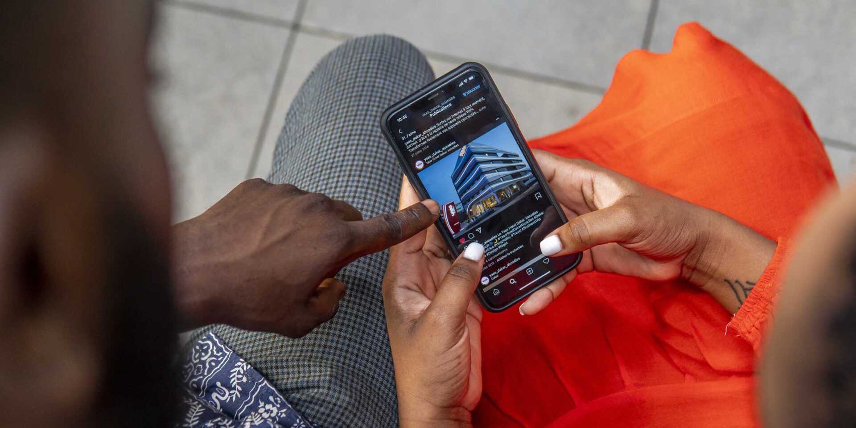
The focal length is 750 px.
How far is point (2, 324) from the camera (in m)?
0.230
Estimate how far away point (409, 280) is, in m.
0.440
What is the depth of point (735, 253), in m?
0.438
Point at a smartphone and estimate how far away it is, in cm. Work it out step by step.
Pixel: (480, 181)
Edges: (429, 85), (537, 289)
Span in the image = sqrt((537 - 429)^2 + (289 - 85)^2) = 231 px
Physical span ≈ 14.0 cm
Distance from the camera = focal length * physical span / span in the image = 750 * 14.0 / 231 = 45.5 cm
